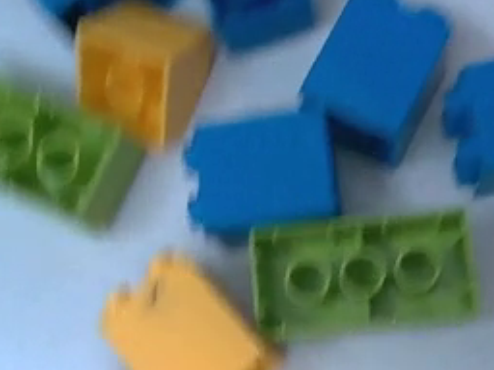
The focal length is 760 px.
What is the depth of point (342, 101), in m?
0.22
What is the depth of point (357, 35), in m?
0.22
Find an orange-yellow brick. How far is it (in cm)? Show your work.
Location: (143, 56)
Endpoints: (76, 47), (200, 95)
Size in pixels = sqrt((200 - 76)^2 + (95 - 47)^2) = 133 px
Physical size: about 4.0 cm
Depth = focal length * physical size / size in pixels = 760 * 4.0 / 133 = 22.9 cm
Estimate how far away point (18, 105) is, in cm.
23.6
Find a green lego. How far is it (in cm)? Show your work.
Location: (53, 153)
Endpoints: (6, 188), (45, 101)
Size in pixels = sqrt((45 - 6)^2 + (188 - 101)^2) = 95 px
Physical size: about 3.0 cm
Depth = focal length * physical size / size in pixels = 760 * 3.0 / 95 = 24.0 cm
